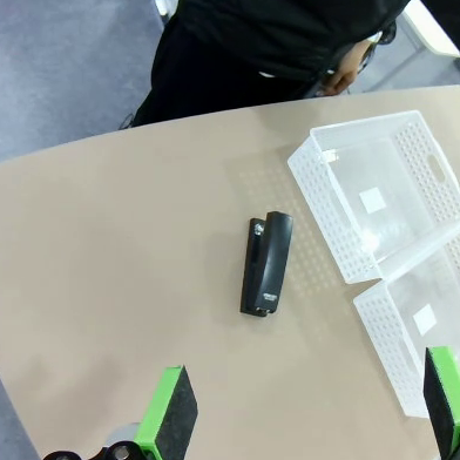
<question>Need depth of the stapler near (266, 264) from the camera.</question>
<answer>Somewhere near 0.461 m.</answer>
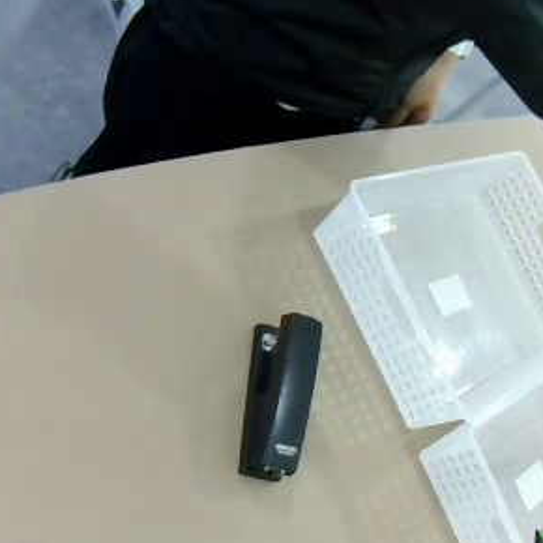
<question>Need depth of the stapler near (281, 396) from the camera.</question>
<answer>Somewhere near 0.461 m.</answer>
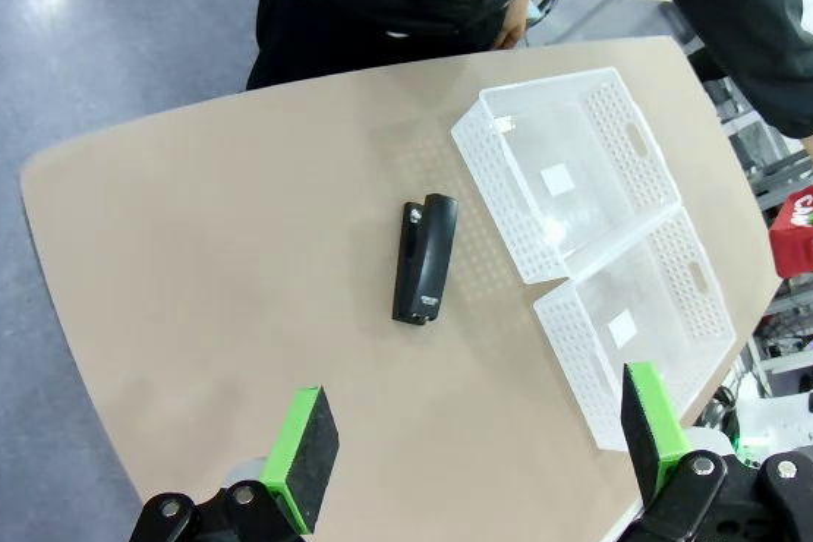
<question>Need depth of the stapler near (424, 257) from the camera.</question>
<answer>Somewhere near 0.462 m.</answer>
